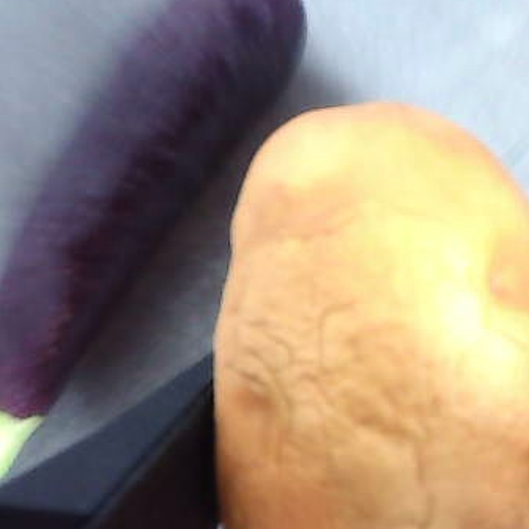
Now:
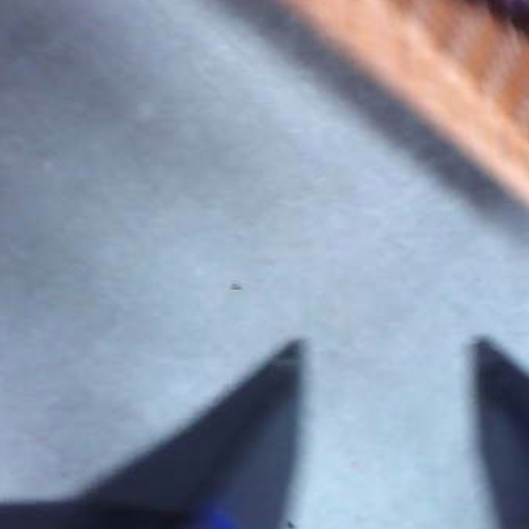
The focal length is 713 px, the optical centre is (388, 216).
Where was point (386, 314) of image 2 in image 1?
out of view
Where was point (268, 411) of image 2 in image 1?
on the gripper
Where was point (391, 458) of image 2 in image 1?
out of view
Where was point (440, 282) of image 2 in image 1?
out of view
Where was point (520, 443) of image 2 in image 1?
on the gripper
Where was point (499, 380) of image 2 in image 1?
on the gripper
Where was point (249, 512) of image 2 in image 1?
on the gripper
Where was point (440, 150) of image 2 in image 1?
out of view
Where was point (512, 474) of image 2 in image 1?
on the gripper
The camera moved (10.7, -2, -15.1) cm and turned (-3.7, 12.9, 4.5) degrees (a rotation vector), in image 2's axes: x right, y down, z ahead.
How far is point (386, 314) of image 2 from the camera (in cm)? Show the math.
In image 1: out of view, so can't triangulate
Estimated depth ≈ 38.7 cm
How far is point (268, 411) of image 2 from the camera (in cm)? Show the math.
In image 1: it moves with the camera, so can't triangulate
Estimated depth ≈ 9.8 cm
